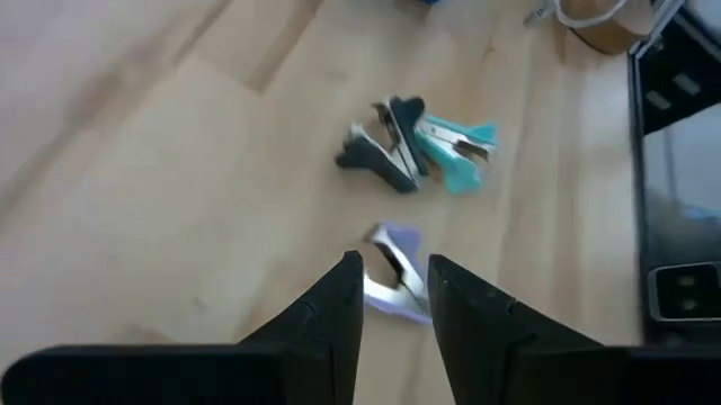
> Please tell me the depth of the lilac staple remover at pixel column 392, row 268 as seen from the camera. (Unit: cm) Round it. Just the number.
21
